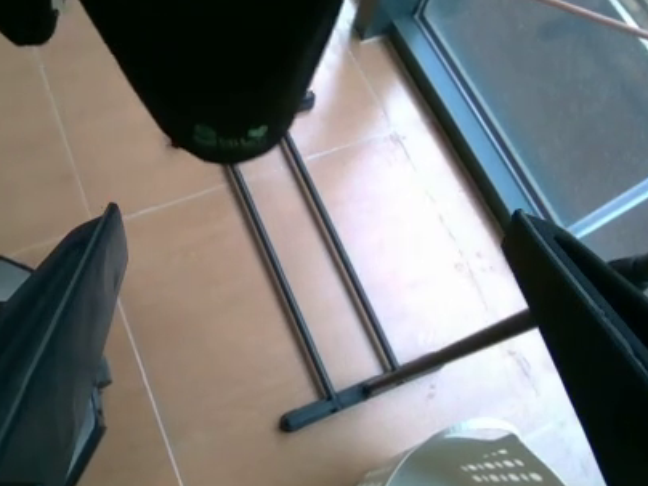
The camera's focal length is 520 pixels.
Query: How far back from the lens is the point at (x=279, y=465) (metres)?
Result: The point at (x=279, y=465) sits about 1.097 m away.
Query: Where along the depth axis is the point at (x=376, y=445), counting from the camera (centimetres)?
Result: It's about 113.0 cm away.
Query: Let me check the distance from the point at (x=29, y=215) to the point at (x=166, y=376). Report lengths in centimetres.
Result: I get 49.9 cm.
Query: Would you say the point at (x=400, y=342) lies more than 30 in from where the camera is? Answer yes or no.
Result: yes
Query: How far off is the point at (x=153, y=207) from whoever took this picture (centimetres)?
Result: The point at (x=153, y=207) sits about 122.7 cm away.
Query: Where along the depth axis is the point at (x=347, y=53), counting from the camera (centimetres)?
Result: About 144.0 cm.
